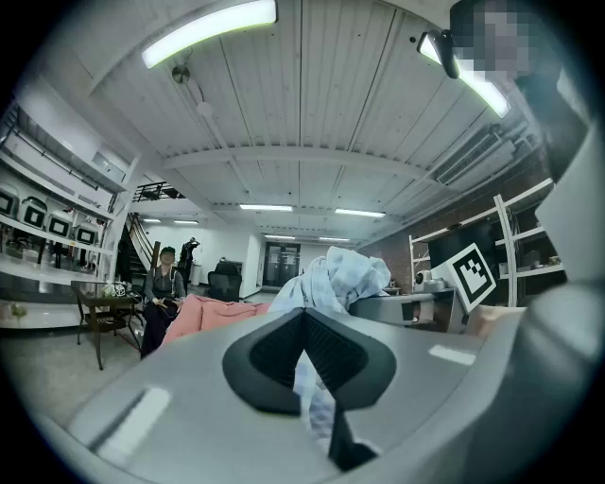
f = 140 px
Input: How far into the scene is the cloth seen at (337, 278), counting from the camera?
[A] 0.09 m
[B] 0.03 m
[C] 0.16 m
[D] 0.05 m
Output: C
Input: Judging from the image, how far is the cloth seen at (337, 278) from the point at (317, 121)?
[A] 2.15 m
[B] 1.08 m
[C] 1.52 m
[D] 3.05 m
Output: A
Input: Is the gap between the camera and the point at (398, 198) smaller than 5.4 m?
[A] No
[B] Yes
Output: B
Input: Give me the depth of the point at (317, 121).
[A] 7.40 m
[B] 1.57 m
[C] 16.06 m
[D] 3.41 m
Output: B
Input: camera to the point at (348, 267) longer than camera to the point at (211, 257)?
[A] Yes
[B] No
Output: B
Input: What's the distance from my viewpoint to the point at (371, 161)?
[A] 3.43 m
[B] 2.01 m
Output: B
Input: How far back from the lens is the point at (302, 218)?
[A] 7.61 m
[B] 4.60 m
Output: B
Input: What distance is the point at (297, 180) from the camera at?
[A] 8.97 m
[B] 1.62 m
[C] 5.07 m
[D] 2.87 m
Output: D
